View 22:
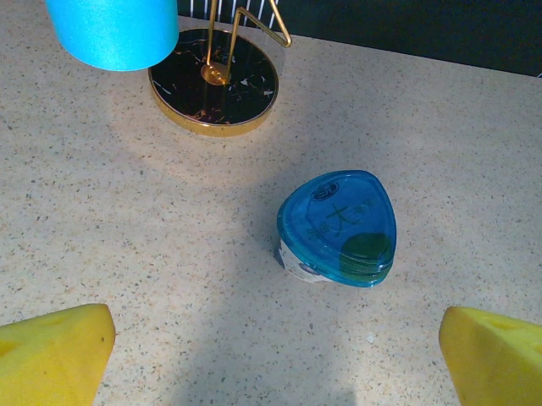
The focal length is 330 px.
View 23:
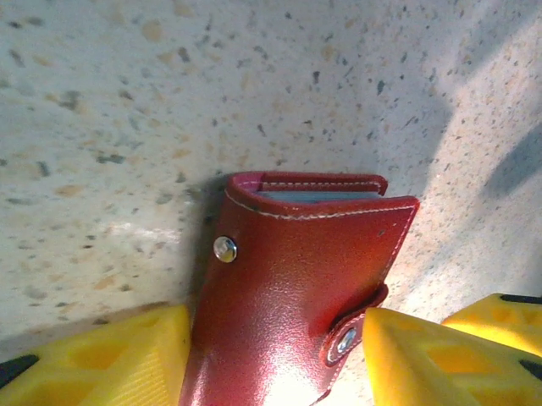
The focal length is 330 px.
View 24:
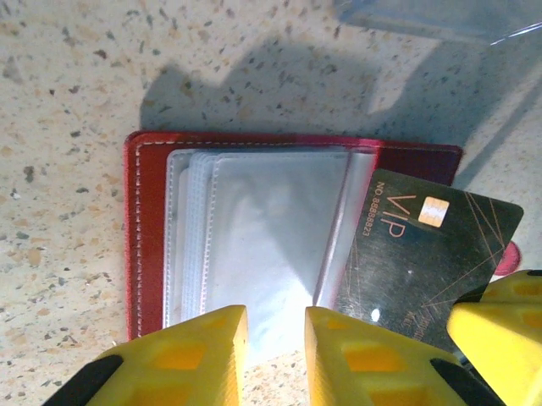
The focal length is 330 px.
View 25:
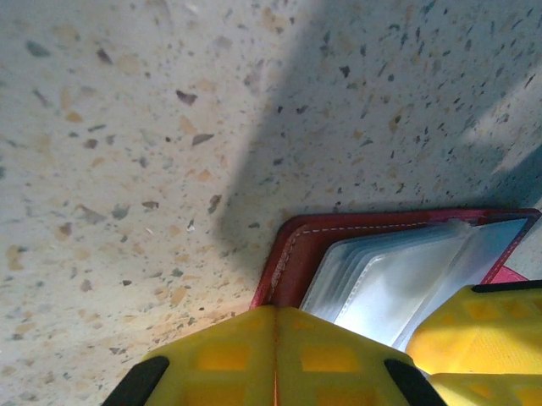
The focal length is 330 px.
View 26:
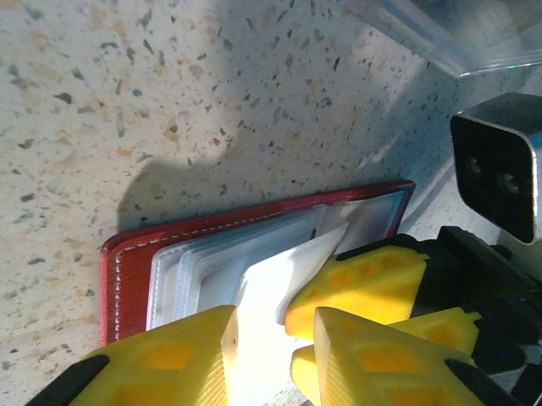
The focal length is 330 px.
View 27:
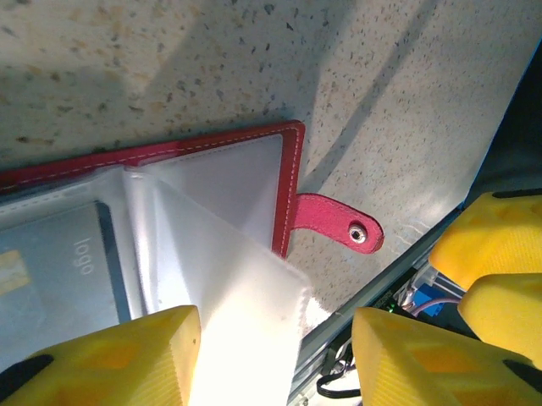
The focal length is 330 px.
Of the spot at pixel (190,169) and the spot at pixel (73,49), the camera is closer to the spot at pixel (73,49).
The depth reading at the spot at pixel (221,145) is 5 inches.
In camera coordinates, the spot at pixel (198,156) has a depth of 4 inches.
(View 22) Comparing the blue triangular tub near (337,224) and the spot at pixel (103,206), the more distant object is the spot at pixel (103,206).
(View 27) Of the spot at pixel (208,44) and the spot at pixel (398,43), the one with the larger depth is the spot at pixel (398,43).
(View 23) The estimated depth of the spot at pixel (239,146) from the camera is 3 inches.
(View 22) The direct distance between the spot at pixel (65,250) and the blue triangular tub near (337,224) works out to 10 inches.
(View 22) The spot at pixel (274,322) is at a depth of 12 inches.
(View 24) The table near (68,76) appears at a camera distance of 3 inches.
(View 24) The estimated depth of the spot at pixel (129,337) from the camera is 4 inches.
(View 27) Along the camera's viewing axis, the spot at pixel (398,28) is 7 inches out.
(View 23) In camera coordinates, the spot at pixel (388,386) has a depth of 3 inches.
